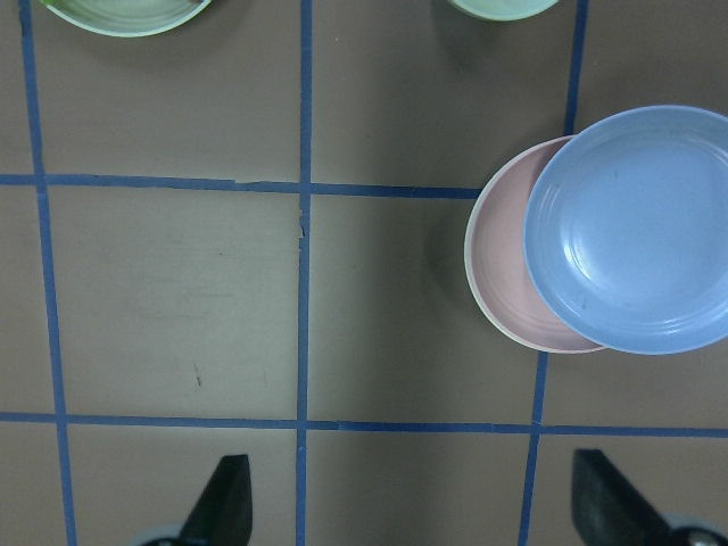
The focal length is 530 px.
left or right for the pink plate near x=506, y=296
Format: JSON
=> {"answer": "right"}
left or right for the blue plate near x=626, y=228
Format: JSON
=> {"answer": "right"}
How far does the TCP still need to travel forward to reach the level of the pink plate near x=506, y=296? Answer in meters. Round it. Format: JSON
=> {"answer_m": 0.35}
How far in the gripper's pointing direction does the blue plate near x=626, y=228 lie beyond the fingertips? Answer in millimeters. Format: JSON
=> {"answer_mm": 352}
